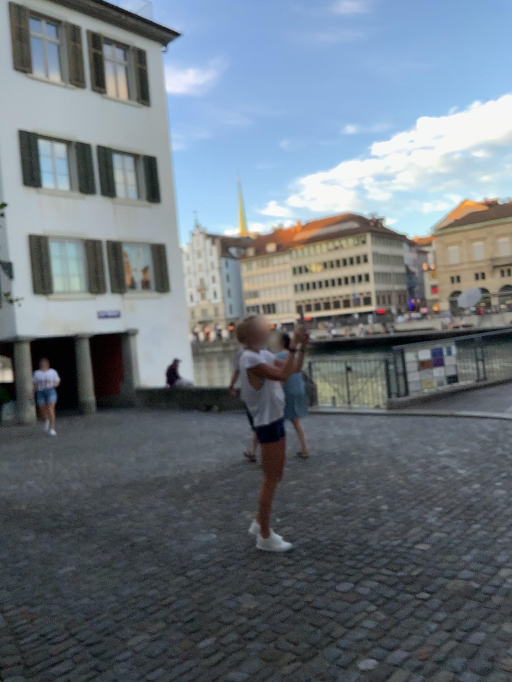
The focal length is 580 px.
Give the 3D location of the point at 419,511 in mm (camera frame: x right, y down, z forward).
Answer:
(1286, 1398, 4520)

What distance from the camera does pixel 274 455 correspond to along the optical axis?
394 cm

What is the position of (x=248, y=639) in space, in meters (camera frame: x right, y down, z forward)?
(-0.03, 1.51, 2.84)

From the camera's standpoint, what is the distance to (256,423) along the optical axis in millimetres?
3961

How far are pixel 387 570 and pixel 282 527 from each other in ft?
3.33

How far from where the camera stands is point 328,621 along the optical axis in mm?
2945

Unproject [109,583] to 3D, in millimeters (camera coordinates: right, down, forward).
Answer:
(-933, 1603, 3691)

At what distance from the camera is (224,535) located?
4.30m

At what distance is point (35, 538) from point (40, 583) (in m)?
1.02

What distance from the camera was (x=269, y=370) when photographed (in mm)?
3840

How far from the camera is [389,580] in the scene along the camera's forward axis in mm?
3340

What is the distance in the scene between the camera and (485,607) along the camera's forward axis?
9.71 feet

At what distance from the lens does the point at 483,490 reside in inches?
196

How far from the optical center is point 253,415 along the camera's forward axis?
3.97m
